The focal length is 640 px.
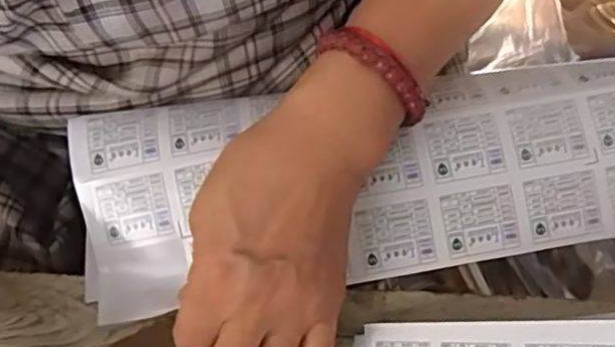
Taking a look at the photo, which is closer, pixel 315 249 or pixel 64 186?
pixel 315 249

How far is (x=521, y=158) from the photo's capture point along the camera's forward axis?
33.5cm

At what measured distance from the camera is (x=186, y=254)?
1.126 feet

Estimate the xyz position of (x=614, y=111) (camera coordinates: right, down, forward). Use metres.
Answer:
(0.167, -0.034, 0.341)

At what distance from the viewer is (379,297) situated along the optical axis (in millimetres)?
343

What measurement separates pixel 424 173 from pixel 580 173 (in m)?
0.084

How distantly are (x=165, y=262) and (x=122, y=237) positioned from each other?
0.028m

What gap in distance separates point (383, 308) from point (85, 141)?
0.187m

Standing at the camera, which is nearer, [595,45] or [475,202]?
[475,202]

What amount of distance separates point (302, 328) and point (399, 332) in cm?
4.9

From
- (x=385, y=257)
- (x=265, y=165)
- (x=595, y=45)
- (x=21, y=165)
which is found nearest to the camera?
(x=265, y=165)

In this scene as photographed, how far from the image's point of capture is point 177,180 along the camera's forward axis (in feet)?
1.123

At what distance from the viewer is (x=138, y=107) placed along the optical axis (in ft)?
1.197

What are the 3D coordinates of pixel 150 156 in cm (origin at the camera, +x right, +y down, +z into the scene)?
(-8.5, -0.9, 34.5)

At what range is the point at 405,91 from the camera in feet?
0.954

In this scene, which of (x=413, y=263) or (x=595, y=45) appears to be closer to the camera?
(x=413, y=263)

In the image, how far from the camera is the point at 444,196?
13.08 inches

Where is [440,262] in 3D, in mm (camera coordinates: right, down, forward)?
(69, 47, 331)

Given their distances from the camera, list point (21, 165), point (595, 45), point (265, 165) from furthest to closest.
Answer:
1. point (595, 45)
2. point (21, 165)
3. point (265, 165)

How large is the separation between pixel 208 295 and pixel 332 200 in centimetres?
6.8

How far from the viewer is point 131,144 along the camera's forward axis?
13.71 inches

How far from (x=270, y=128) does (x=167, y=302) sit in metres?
0.119

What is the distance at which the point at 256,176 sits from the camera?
27.9 centimetres
